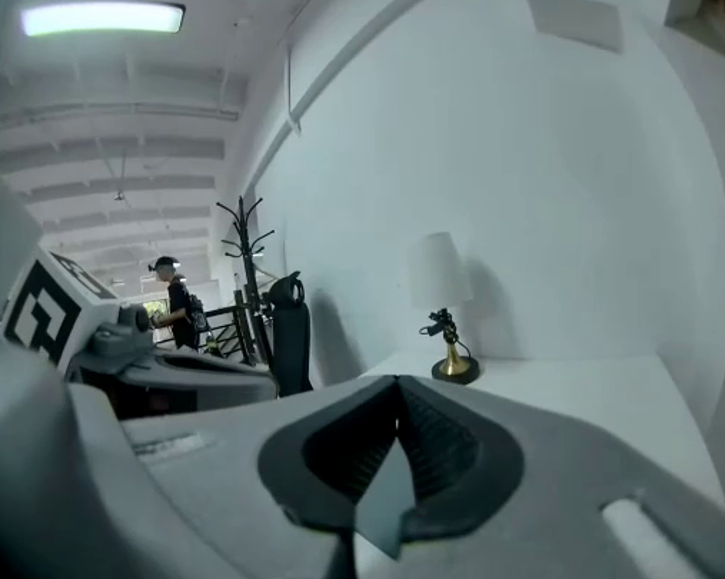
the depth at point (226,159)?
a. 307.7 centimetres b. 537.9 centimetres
a. 307.7 centimetres
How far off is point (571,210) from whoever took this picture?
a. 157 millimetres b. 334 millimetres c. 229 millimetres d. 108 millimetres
b. 334 millimetres
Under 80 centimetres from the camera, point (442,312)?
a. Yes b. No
a. Yes
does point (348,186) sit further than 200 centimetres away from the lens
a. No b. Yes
a. No
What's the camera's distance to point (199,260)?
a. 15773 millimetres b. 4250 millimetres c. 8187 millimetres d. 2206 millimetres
b. 4250 millimetres
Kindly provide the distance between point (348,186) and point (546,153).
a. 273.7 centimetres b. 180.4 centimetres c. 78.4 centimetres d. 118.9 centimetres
c. 78.4 centimetres
